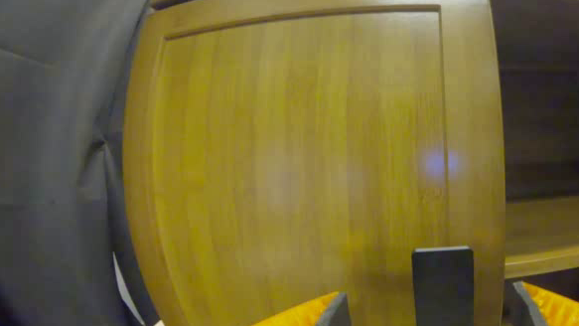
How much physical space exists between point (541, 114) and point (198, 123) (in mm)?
547

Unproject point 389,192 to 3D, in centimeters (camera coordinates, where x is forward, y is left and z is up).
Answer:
(18.2, -5.9, -2.0)

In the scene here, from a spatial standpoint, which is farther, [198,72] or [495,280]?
[198,72]

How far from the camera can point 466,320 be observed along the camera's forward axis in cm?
14.2

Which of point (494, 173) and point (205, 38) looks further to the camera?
point (205, 38)

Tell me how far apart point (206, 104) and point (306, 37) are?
91 millimetres

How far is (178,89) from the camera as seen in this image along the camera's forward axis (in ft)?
0.794

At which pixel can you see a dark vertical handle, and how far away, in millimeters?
(443, 324), 147 millimeters

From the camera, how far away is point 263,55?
0.212m

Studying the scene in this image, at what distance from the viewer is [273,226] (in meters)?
0.211

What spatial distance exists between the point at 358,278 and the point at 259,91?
5.98 inches

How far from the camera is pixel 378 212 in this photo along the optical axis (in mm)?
185

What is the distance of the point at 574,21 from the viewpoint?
0.177 m

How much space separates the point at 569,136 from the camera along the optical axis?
1.329ft

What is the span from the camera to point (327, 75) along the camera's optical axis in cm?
19.4

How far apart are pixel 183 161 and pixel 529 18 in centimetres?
33.1

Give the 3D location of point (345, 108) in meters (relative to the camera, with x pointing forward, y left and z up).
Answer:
(0.190, -0.033, 0.038)

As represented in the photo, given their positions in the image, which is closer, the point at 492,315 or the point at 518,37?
the point at 492,315
